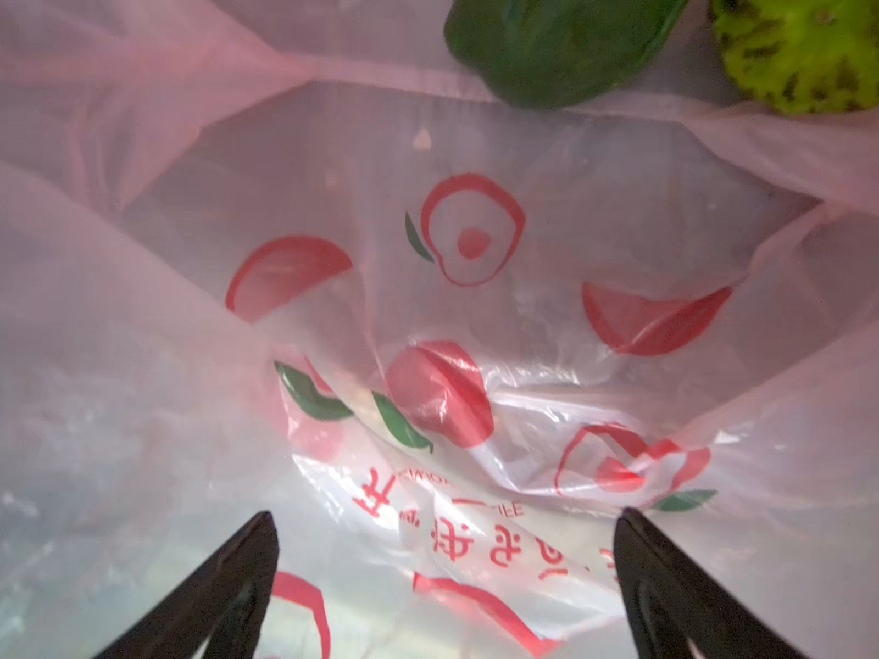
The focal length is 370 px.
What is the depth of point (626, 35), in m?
0.118
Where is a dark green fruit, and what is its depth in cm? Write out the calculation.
Location: (554, 45)
Endpoints: (451, 54), (657, 54)
Span in the image = 657 - 451 = 206 px
Actual span ~ 7.0 cm
Depth = focal length * actual span / span in the image = 370 * 7.0 / 206 = 12.6 cm
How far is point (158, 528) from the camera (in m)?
0.233
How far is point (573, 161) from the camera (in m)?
0.159
